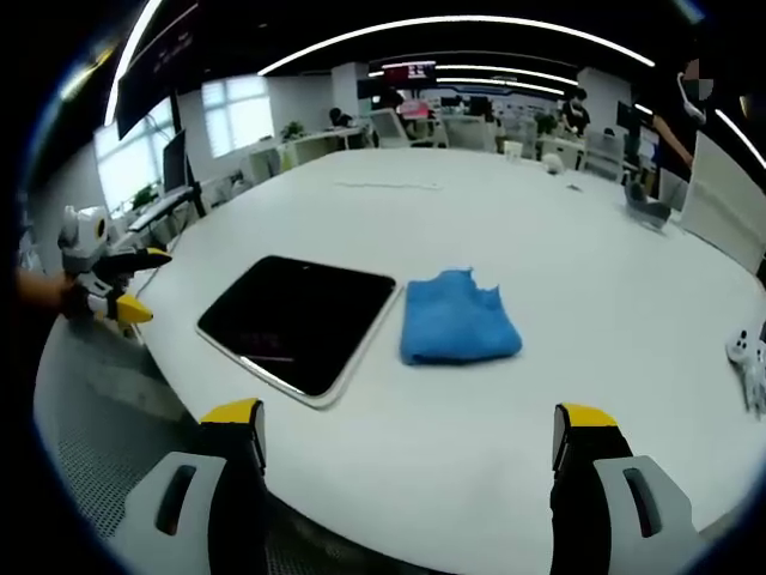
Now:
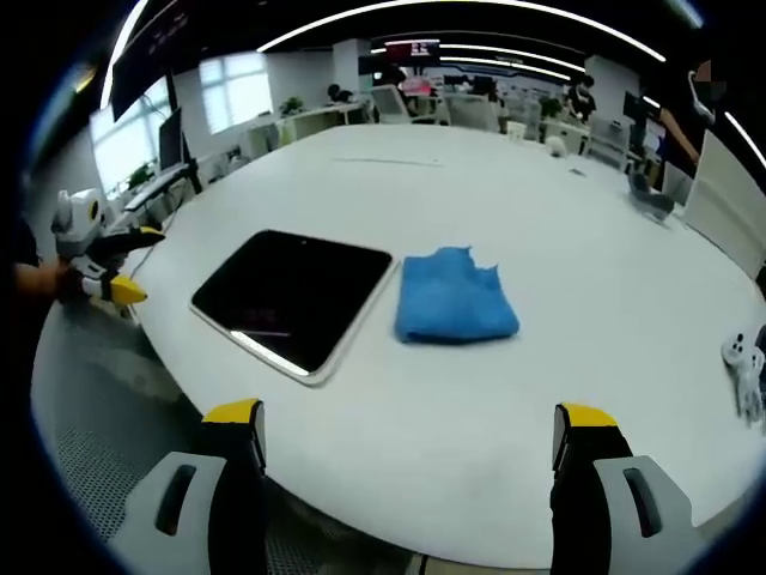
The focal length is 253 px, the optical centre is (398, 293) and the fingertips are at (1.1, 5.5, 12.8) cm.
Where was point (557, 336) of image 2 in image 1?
[558, 351]
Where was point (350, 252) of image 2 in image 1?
[353, 277]
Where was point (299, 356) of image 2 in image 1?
[304, 381]
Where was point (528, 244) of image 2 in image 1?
[527, 263]
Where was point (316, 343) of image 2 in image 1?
[321, 368]
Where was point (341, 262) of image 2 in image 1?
[345, 288]
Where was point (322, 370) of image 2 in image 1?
[329, 394]
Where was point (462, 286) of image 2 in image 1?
[464, 307]
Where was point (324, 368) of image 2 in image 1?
[331, 391]
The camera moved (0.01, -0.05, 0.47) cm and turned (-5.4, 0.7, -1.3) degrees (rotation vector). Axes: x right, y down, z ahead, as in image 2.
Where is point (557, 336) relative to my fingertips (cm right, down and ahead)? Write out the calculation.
Same point in image 1: (558, 351)
Lens distortion: too large to triangulate
Estimated depth ~ 19.7 cm
Right of the camera ~ 14.6 cm
Down from the camera ~ 3.9 cm
Offset = (right, down, depth) - fingertips = (14.6, 3.9, 19.7) - (1.1, 5.5, 12.8) = (13.5, -1.6, 6.9) cm
Is that point where the fingertips would close? no
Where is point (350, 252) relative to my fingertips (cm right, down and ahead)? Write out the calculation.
Same point in image 1: (353, 277)
Lens distortion: small
Without the rotation = (353, 277) rotated by (5.4, -0.7, 1.3) degrees = (350, 252)
Shift in x = 350 - 350 = 0 px, too small to triangulate
Estimated depth ~ 28.2 cm
Right of the camera ~ -5.5 cm
Down from the camera ~ -4.7 cm
Offset = (right, down, depth) - fingertips = (-5.5, -4.7, 28.2) - (1.1, 5.5, 12.8) = (-6.6, -10.2, 15.4) cm
Is that point where the fingertips would close? no
